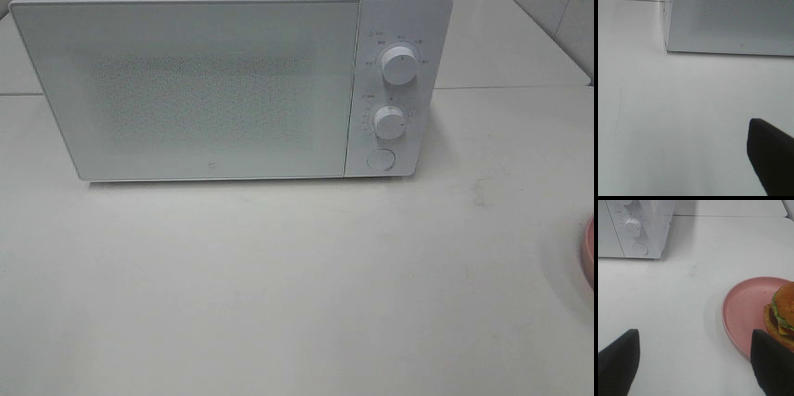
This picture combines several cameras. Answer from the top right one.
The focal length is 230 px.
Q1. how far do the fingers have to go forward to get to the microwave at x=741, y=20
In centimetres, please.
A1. 37.6 cm

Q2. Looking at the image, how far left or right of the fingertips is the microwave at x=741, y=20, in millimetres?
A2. right by 158 mm

